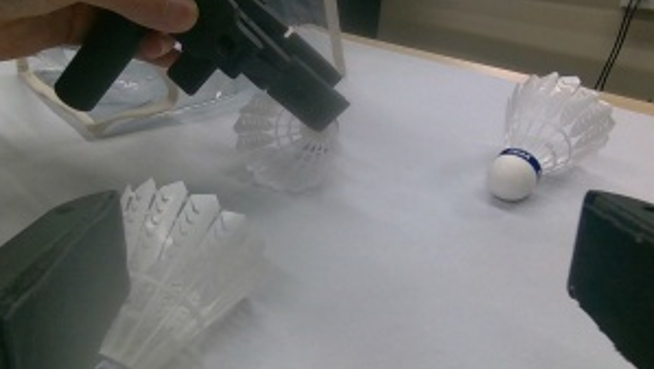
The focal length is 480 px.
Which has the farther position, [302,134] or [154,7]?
[302,134]

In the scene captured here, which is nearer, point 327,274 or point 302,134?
point 327,274

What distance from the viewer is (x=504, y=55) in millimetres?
1610

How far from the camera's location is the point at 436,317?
19.3 centimetres

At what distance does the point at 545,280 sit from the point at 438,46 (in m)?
1.686

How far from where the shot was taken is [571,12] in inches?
55.83

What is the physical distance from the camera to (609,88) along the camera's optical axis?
4.646ft

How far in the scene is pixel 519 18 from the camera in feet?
5.021

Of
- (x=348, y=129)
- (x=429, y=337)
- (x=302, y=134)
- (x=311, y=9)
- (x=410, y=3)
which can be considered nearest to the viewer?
(x=429, y=337)

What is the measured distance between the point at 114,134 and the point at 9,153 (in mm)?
68

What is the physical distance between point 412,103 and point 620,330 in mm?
330

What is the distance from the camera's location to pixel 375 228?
9.67 inches

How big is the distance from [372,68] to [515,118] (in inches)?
8.80

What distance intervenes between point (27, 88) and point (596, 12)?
4.829 ft

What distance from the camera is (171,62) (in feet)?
0.828

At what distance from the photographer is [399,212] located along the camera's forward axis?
258mm

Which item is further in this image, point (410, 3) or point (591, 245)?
point (410, 3)

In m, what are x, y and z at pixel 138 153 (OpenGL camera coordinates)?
(-0.127, 0.021, -0.314)

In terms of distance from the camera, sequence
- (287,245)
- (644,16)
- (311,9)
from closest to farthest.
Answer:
1. (287,245)
2. (311,9)
3. (644,16)

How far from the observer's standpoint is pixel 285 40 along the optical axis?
264mm

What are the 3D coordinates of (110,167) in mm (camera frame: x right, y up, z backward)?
(-138, 11, -297)

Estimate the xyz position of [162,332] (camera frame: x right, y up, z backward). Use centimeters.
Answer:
(-5.2, -4.7, -15.0)

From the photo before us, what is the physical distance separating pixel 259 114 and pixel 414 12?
5.556ft
